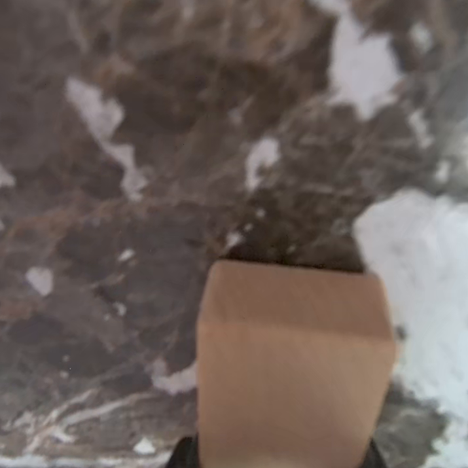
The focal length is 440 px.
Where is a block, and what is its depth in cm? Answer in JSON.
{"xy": [296, 332], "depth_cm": 6.6}
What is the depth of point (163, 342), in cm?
8.7
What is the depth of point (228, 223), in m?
0.070
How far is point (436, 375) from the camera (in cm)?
8.4
